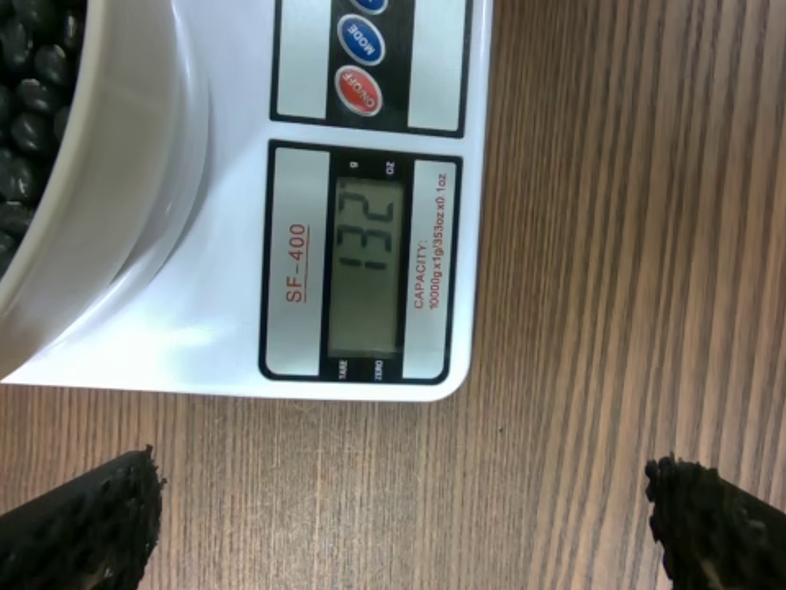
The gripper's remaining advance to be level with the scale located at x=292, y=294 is 66 millimeters.
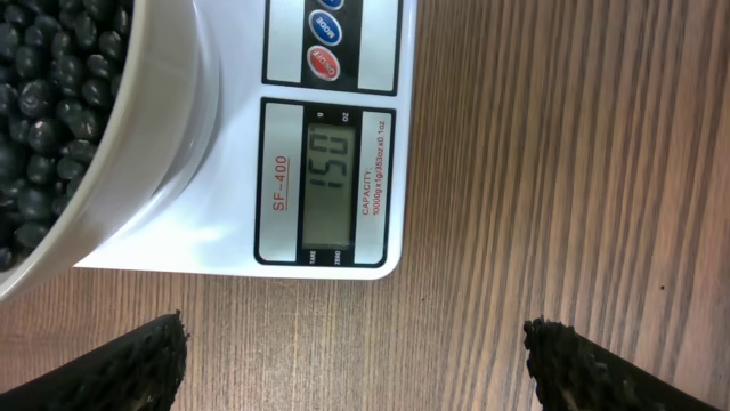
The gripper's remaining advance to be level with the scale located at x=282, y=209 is 66 millimeters.
